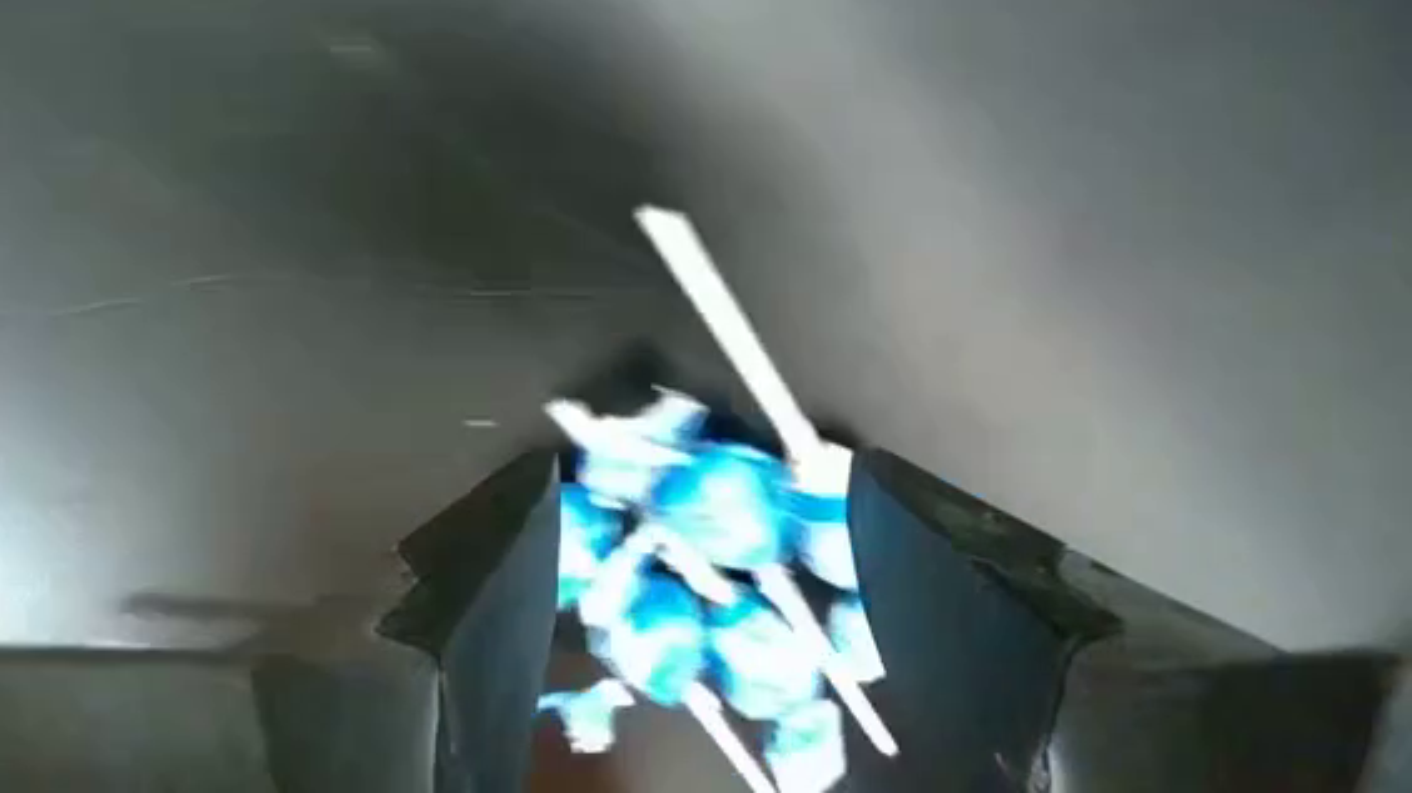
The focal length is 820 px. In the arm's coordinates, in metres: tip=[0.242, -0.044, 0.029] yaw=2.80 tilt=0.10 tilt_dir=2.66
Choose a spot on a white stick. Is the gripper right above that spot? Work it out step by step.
White stick: at (724, 331)
Going straight down, the gripper lands at: (669, 395)
Gap right in the image ≈ 0.009 m
Gap up in the image ≈ 0.011 m
Image right, in the arm's axes = (cos(yaw), sin(yaw)) = (cos(2.80), sin(2.80)) = (-0.942, 0.335)
Image up, in the arm's axes = (-sin(yaw), cos(yaw)) = (-0.335, -0.942)
Move = gap right × image right + gap up × image up = 0.009 × (-0.942, 0.335) + 0.011 × (-0.335, -0.942) = (-0.012, -0.007) m
New position = tip + move = (0.242, -0.044) + (-0.012, -0.007) = (0.230, -0.051) m
Length of the move = √((-0.012)² + (-0.007)²) = 0.014 m
Lined up (within 0.02 m)? 0.014 < 0.02, so yes
